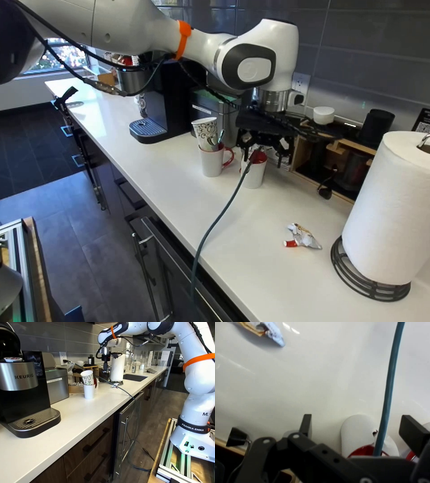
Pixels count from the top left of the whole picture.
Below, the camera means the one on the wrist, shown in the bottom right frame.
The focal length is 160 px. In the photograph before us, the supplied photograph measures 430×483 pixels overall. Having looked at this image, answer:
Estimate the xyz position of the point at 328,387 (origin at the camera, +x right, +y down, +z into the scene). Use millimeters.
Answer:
(11, -28, 305)

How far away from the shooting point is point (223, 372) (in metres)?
0.299

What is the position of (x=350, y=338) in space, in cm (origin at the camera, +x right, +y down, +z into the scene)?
(4.7, -10.7, 27.4)

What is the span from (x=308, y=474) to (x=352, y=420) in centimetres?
22.0

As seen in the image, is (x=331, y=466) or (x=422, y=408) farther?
(x=422, y=408)

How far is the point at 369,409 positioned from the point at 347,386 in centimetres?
6.4

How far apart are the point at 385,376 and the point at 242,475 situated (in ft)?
0.907

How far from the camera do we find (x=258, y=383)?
30.4 centimetres

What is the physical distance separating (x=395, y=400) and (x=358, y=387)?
78 mm

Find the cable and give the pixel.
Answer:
(389,389)

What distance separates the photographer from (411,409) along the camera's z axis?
0.318 m

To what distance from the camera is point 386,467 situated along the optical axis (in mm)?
88

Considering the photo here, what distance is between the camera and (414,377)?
0.969 ft

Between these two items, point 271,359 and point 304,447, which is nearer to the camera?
point 304,447

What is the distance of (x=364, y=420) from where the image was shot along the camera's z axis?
0.999ft

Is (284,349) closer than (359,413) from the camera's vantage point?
Yes

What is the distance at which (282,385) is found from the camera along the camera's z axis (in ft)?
1.000

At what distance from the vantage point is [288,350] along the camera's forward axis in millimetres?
284
